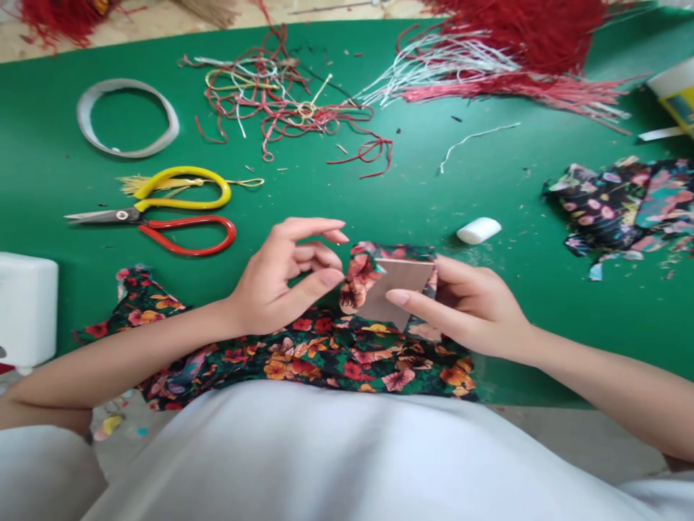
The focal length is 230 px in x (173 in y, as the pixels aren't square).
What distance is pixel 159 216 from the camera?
187 mm

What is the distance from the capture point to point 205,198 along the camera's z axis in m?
0.188

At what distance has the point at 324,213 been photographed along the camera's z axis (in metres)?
0.205

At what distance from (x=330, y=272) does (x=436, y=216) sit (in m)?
0.125

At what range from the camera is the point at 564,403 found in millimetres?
274

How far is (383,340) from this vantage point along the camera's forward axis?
220 mm

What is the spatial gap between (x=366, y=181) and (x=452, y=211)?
3.11 inches

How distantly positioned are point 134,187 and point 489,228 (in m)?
0.307

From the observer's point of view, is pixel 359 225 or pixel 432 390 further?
pixel 432 390

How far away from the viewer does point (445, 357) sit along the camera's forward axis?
24.1cm

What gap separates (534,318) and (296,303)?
0.721ft

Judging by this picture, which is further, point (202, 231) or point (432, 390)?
point (432, 390)

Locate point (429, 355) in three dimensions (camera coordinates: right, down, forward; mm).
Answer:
(74, 118, 235)

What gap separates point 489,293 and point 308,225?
0.409ft

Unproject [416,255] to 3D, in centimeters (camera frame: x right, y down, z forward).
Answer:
(4.2, -0.4, 15.7)

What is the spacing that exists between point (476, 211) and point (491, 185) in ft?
0.094

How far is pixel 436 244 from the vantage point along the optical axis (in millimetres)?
219

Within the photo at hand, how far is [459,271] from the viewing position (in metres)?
0.165

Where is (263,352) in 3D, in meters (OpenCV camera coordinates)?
(-0.084, 0.122, 0.219)

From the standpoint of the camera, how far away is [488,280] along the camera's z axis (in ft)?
0.543
